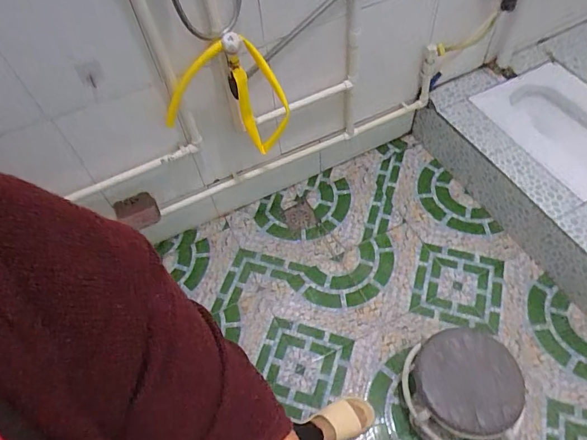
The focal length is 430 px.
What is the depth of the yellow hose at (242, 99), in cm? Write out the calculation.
Edge pixels: (174, 85), (289, 118)
Actual span ~ 33.0 cm
Apparent span = sqrt((289 - 174)**2 + (118 - 85)**2) = 120 px
Distance = focal length * actual span / apparent span = 430 * 33.0 / 120 = 118.2 cm
